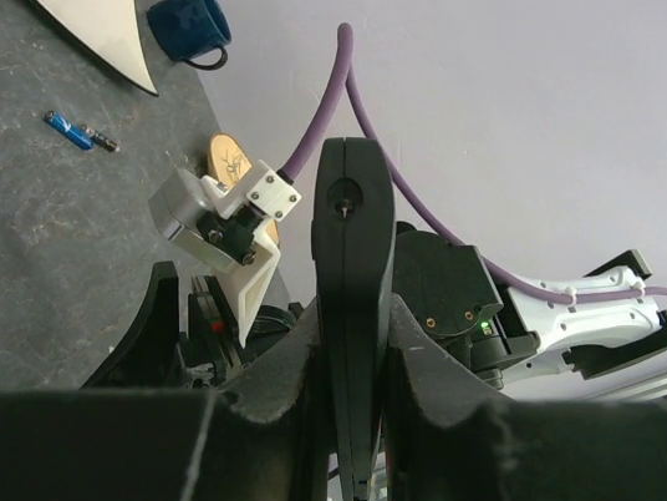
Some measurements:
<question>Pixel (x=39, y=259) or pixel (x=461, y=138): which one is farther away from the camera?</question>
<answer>pixel (x=461, y=138)</answer>
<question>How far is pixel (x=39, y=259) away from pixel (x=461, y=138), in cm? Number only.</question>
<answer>65.5</answer>
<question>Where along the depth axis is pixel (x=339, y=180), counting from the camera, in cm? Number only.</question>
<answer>8.4</answer>
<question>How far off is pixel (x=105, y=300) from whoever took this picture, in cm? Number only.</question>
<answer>38.9</answer>
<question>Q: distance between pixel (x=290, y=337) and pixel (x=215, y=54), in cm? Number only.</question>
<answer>82.9</answer>
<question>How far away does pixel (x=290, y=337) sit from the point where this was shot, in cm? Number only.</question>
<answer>11.0</answer>
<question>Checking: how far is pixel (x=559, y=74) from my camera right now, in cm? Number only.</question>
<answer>77.3</answer>
